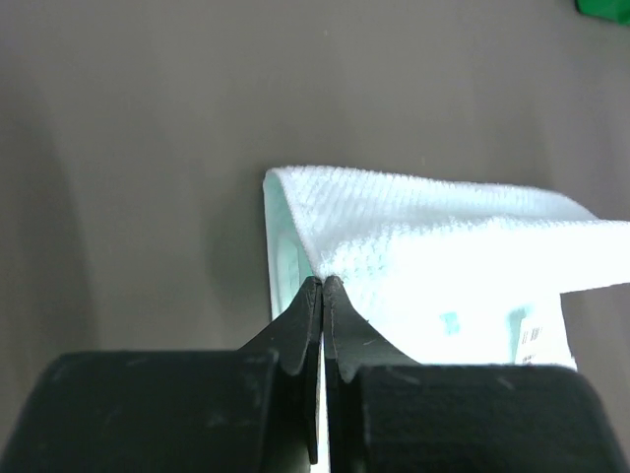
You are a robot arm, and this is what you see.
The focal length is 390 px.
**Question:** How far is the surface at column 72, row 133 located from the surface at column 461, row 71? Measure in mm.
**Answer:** 251

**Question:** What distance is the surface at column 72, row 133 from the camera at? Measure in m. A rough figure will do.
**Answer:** 0.17

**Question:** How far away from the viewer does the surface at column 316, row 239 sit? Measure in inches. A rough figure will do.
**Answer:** 6

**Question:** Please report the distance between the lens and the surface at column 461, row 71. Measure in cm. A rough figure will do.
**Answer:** 28

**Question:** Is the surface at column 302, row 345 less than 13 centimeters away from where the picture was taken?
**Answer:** Yes

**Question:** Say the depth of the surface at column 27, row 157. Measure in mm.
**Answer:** 157

